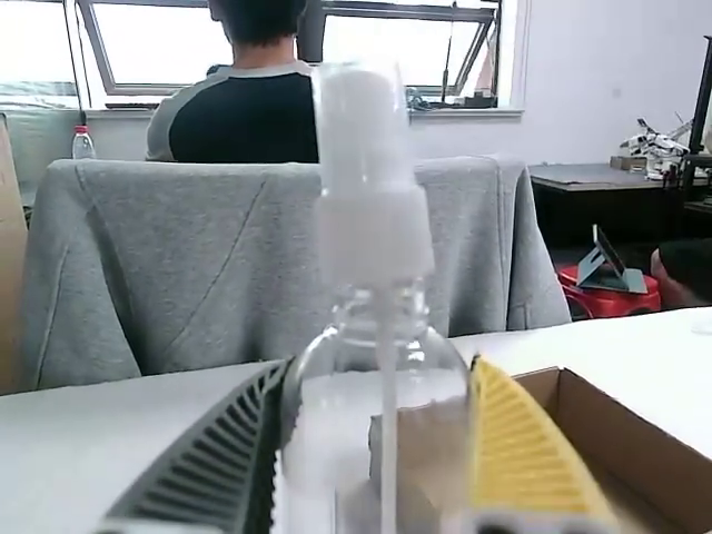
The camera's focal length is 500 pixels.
> Estimate the distance from the camera to the surface at (531, 473).
approx. 9.1 centimetres
> What's the camera depth reading for the grey upholstered seat located at (132, 268)?
approx. 46.3 centimetres
> Is the surface at (689, 355) further away from the camera than the surface at (417, 352)?
yes
> Could you estimate how far the surface at (140, 120) is from the camera?
approx. 186.3 centimetres
> How far back from the lens is the surface at (685, 77)?
approx. 224.9 centimetres
